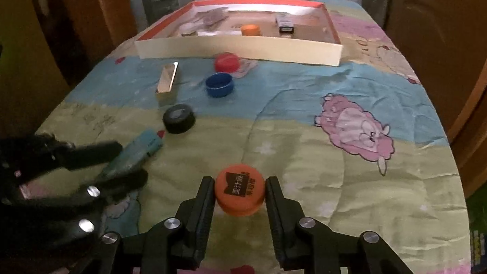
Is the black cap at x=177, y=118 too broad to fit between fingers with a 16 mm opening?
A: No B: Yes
B
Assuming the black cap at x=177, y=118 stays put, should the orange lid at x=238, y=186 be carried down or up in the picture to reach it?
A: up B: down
A
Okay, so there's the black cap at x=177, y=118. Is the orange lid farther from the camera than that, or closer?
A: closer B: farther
A
